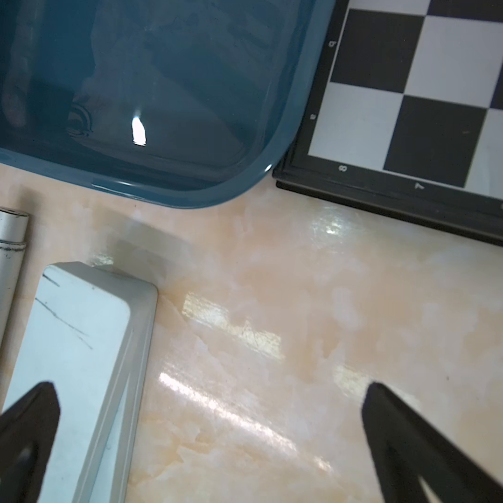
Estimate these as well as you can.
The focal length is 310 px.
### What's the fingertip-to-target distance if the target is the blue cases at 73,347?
4.7 in

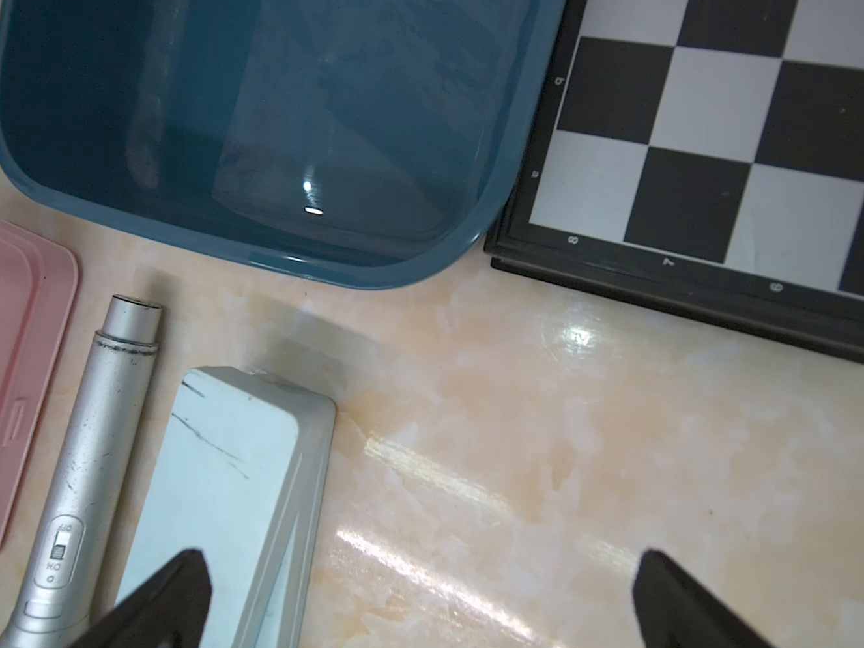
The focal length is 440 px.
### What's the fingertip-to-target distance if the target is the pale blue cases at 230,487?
5.1 in

